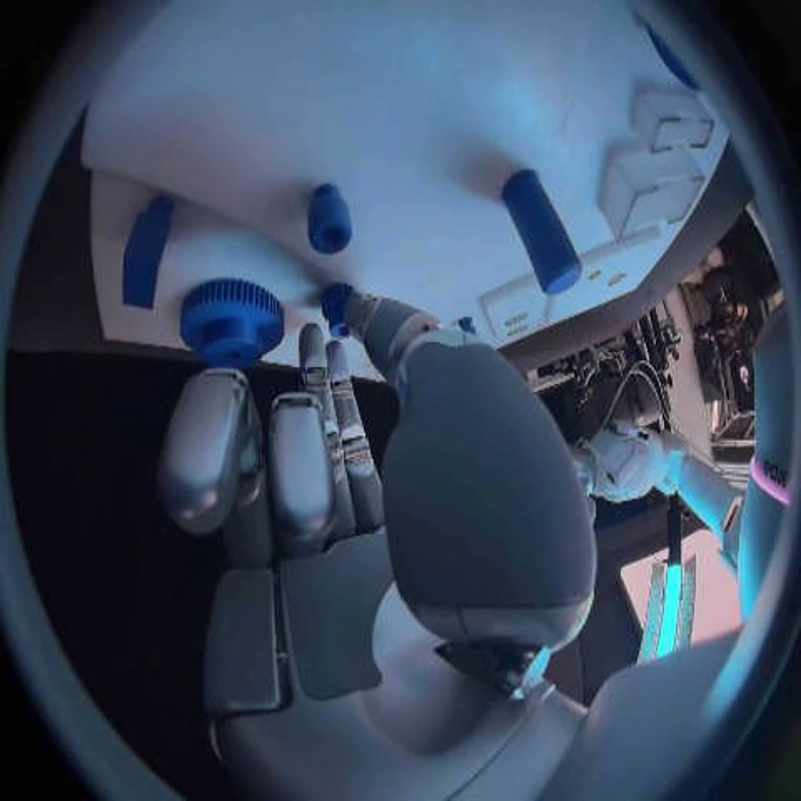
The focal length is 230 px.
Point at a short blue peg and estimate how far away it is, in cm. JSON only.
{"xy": [329, 219], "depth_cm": 5.4}
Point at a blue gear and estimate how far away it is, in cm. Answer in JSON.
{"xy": [227, 319], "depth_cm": 9.4}
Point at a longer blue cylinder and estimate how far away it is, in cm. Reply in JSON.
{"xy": [541, 227], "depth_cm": 6.0}
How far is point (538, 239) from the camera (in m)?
0.06
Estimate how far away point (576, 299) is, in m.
0.19
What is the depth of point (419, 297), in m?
0.15
